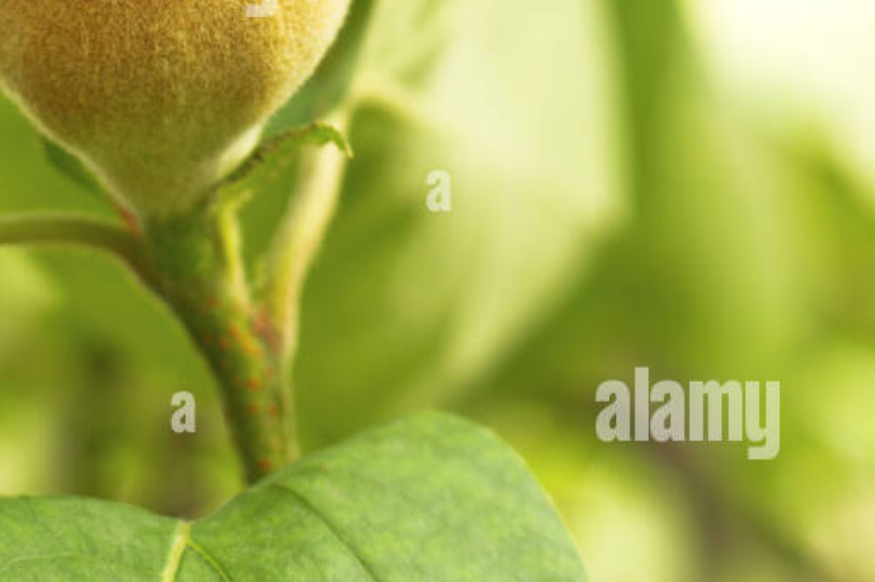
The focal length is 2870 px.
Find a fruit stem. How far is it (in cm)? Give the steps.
Position in the image: (227, 329)
Edge pixels: (181, 215), (281, 468)
Apparent size = √((281 - 181)² + (468 - 215)²) = 272 px
Real size ≈ 2.0 cm
Depth = focal length · real size / apparent size = 2870 · 2.0 / 272 = 21.1 cm
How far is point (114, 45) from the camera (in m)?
0.18
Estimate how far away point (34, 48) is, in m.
0.18
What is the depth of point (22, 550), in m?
0.18
